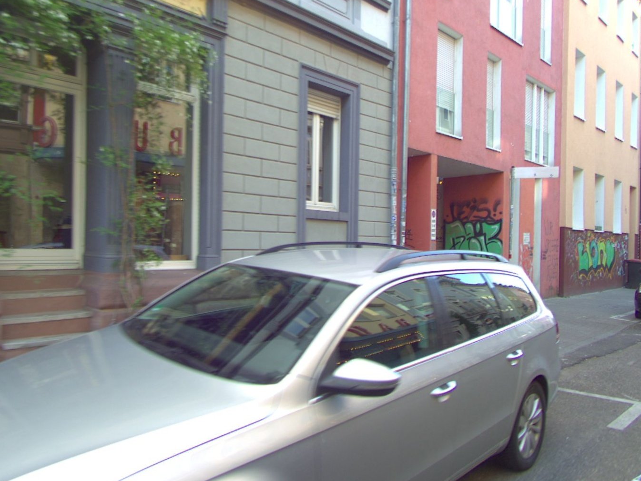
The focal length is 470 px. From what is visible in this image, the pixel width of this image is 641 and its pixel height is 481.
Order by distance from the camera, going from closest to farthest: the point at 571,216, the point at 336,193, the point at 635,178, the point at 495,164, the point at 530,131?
the point at 336,193 < the point at 495,164 < the point at 530,131 < the point at 571,216 < the point at 635,178

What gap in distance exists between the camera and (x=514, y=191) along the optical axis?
12.7 metres

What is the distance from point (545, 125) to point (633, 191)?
303 inches

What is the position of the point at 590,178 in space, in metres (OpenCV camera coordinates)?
(8.28, -1.86, 15.74)

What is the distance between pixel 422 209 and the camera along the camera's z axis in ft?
32.2

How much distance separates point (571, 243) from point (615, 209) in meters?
4.16

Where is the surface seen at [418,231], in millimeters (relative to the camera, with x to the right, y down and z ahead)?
(1952, -171, 9863)

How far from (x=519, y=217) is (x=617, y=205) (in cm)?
739

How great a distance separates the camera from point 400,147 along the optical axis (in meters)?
8.80

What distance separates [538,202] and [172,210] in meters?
10.8

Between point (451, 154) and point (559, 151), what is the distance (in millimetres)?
5850

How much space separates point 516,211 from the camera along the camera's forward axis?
41.7ft

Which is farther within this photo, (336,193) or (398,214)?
(398,214)

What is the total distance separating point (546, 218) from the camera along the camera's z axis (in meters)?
13.7

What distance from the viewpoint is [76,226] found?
214 inches

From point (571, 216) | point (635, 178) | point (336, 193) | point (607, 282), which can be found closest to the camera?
point (336, 193)

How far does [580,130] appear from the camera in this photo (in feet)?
49.3

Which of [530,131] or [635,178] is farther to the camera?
[635,178]

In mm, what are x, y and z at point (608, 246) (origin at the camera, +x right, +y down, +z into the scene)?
(9576, 208, 17102)

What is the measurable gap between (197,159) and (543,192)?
10.8 meters

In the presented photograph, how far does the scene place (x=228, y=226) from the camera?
6.08m

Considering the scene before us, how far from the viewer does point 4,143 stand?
8.32 meters

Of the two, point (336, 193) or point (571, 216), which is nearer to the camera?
point (336, 193)
